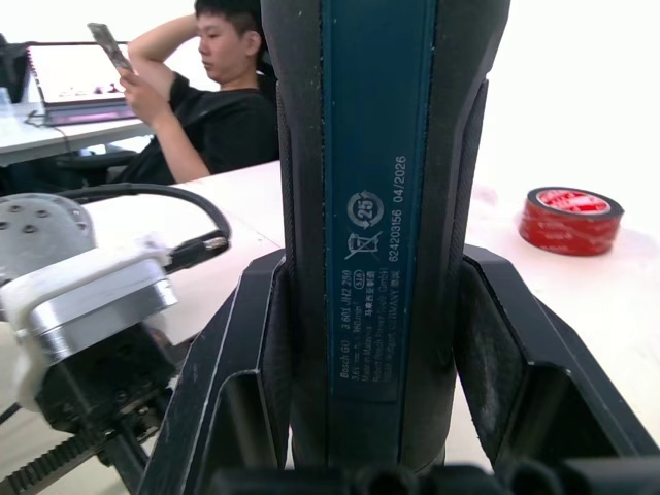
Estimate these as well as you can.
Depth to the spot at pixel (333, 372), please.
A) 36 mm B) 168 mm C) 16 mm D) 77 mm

D

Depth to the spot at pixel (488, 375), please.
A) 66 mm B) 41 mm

A

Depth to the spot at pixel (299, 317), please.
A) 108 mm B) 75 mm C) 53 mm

B

